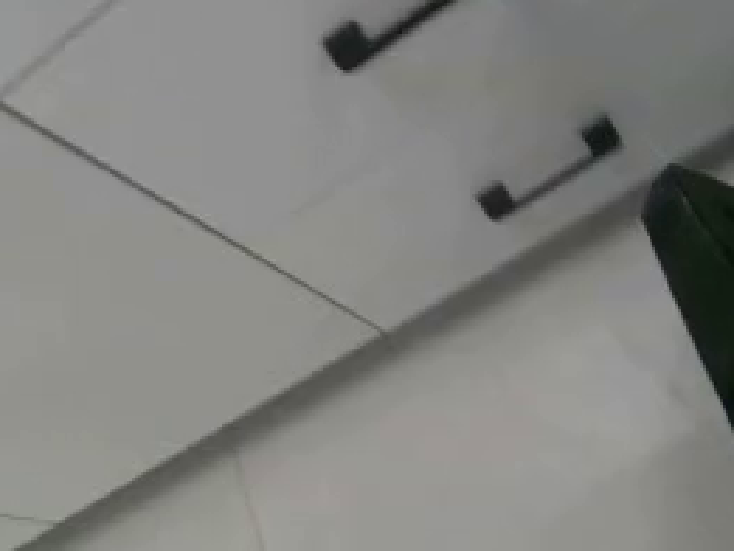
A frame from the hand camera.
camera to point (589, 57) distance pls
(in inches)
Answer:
21.2
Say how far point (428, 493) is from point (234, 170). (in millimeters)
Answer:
426
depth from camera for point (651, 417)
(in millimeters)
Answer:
770
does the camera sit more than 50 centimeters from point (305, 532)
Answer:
Yep.
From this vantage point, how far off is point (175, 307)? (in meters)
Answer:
0.592
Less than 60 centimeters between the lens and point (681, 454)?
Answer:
Nope.
